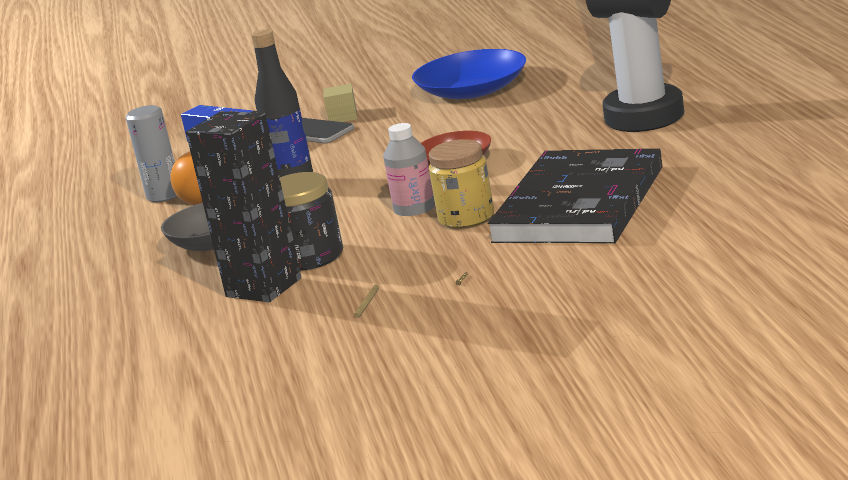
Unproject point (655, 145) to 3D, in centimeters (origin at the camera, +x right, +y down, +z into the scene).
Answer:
(31.9, -13.0, 223.4)

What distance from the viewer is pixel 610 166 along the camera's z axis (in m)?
2.12

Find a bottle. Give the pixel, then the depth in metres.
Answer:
[280, 108], 2.249 metres

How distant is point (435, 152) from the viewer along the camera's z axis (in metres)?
2.07

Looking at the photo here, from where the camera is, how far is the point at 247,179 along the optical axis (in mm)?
1919

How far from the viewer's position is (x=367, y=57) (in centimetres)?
285.1

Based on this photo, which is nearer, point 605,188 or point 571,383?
point 571,383

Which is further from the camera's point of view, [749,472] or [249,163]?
[249,163]

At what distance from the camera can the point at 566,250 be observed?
1967 millimetres

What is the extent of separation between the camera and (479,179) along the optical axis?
81.07 inches

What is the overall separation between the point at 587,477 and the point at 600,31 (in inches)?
54.78

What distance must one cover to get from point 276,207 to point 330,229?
9.5 cm

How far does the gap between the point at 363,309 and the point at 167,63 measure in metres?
1.27

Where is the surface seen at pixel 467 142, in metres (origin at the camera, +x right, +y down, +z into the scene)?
(0.056, -0.125, 2.084)

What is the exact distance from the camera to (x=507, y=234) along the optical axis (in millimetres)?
2015

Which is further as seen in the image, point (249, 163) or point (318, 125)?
point (318, 125)

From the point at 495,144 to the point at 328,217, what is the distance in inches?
15.70

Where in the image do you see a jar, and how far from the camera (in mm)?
(312,219), 2017 mm

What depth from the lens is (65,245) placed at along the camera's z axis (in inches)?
89.23
